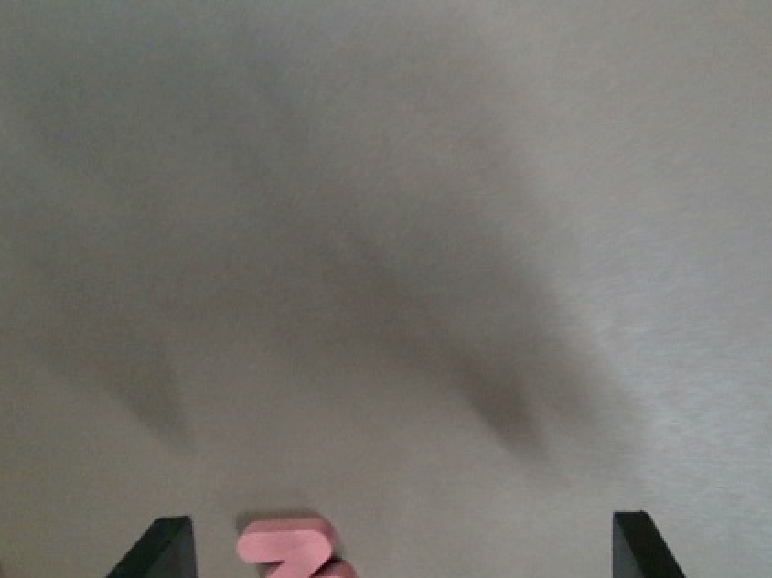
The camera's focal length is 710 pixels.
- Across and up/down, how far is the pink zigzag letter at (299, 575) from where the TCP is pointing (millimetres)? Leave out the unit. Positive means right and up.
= [-29, -24]
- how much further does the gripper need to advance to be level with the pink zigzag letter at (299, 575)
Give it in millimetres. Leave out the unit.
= 20
